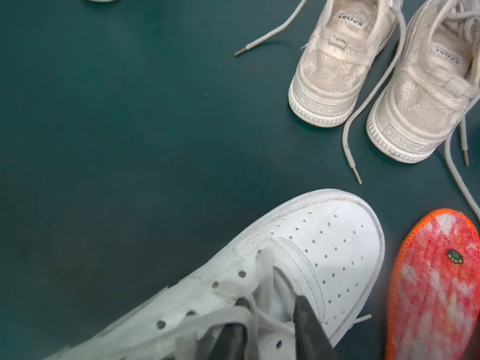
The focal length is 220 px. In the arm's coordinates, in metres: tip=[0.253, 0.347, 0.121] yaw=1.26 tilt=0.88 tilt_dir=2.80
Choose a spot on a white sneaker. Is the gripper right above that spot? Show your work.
White sneaker: at (346, 48)
Going straight down, the gripper lands at: (273, 310)
Error right in the picture ~ 0.067 m
Error up in the picture ~ 0.195 m
Picture right, in the arm's axes = (cos(yaw), sin(yaw)) = (cos(1.26), sin(1.26)) = (0.306, 0.952)
Picture up, in the arm's axes = (-sin(yaw), cos(yaw)) = (-0.952, 0.306)
Move = error right * picture right + error up * picture up = 0.067 * (0.306, 0.952) + 0.195 * (-0.952, 0.306) = (-0.165, 0.123) m
Goal = tip + move = (0.253, 0.347) + (-0.165, 0.123) = (0.088, 0.470) m
Length of the move = sqrt((-0.165)**2 + 0.123**2) = 0.206 m
Lined up (within 0.02 m)? 0.206 >= 0.02, so no
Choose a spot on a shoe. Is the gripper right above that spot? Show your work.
Shoe: at (310, 251)
Going straight down, the gripper lands at: (273, 310)
Error right in the picture ~ 0.025 m
Error up in the picture ~ 0.031 m
Picture right, in the arm's axes = (cos(yaw), sin(yaw)) = (cos(1.26), sin(1.26)) = (0.306, 0.952)
Picture up, in the arm's axes = (-sin(yaw), cos(yaw)) = (-0.952, 0.306)
Move = error right * picture right + error up * picture up = 0.025 * (0.306, 0.952) + 0.031 * (-0.952, 0.306) = (-0.022, 0.033) m
Goal = tip + move = (0.253, 0.347) + (-0.022, 0.033) = (0.231, 0.380) m
Length of the move = sqrt((-0.022)**2 + 0.033**2) = 0.040 m
Lined up (within 0.02 m)? 0.040 >= 0.02, so no
